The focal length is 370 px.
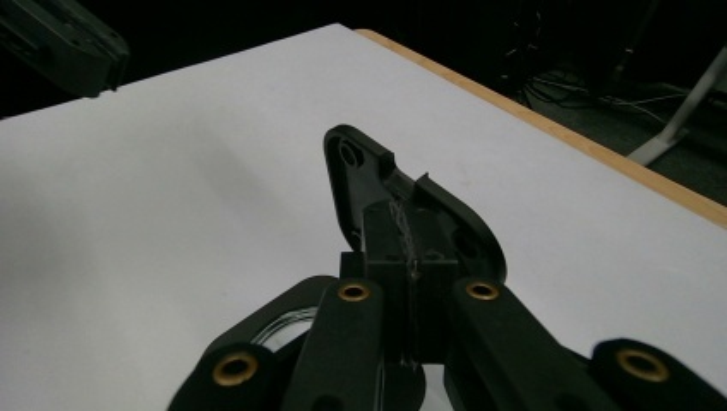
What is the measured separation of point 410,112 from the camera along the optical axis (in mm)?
409

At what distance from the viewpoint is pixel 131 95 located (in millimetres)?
427

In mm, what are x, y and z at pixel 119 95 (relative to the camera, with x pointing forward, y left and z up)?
(427, 281, 127)

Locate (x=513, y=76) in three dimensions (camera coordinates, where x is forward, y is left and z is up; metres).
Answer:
(1.618, -0.657, 0.563)

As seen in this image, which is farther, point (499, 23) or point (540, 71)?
point (540, 71)

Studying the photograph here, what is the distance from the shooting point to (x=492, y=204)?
316mm

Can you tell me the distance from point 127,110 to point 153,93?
0.038 meters

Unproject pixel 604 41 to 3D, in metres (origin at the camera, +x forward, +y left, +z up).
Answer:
(1.598, -1.044, 0.707)

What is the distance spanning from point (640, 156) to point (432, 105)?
1324 millimetres

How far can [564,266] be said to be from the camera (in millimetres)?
274

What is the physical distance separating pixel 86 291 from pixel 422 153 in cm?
29.3

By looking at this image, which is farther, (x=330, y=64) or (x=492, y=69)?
(x=492, y=69)

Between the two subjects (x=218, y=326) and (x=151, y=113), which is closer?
(x=218, y=326)

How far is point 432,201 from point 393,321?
0.037 meters

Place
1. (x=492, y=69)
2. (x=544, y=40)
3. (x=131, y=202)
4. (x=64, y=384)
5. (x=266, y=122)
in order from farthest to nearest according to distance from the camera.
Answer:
1. (x=544, y=40)
2. (x=492, y=69)
3. (x=266, y=122)
4. (x=131, y=202)
5. (x=64, y=384)

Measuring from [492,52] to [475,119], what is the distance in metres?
1.239

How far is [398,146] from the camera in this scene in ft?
1.207

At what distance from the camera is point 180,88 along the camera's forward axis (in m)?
0.439

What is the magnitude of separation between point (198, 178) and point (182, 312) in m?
0.133

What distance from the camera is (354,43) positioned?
526mm

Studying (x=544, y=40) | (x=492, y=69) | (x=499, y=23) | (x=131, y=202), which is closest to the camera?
(x=131, y=202)

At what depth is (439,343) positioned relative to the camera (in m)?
0.075

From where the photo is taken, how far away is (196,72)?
0.464 m
